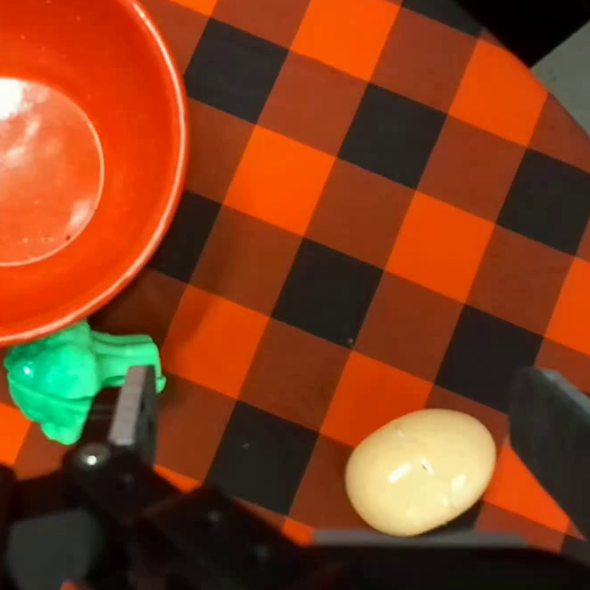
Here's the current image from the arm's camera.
Was the camera aimed too far right to have the green plastic broccoli centred?
(A) yes (B) no
Answer: A
Suppose a fan blew on the green plastic broccoli from the side that faces the centre of the picture. Which way would it get pushed, left or right?
(A) right (B) left
Answer: B
In a y-up frame laid over the photo, is the y component of the offset vector from the green plastic broccoli toward the loose egg at pixel column 420, row 471 positive or negative?
(A) negative (B) positive
Answer: A
Suppose the arm on whichever side of the frame is closer handles the loose egg at pixel column 420, row 471. Is that the right-side arm?
(A) no (B) yes
Answer: B
Picture a shutter sliding up over the image from the bottom. Which gets covered first: the loose egg at pixel column 420, row 471 or the green plastic broccoli?
(A) the loose egg (B) the green plastic broccoli
Answer: A
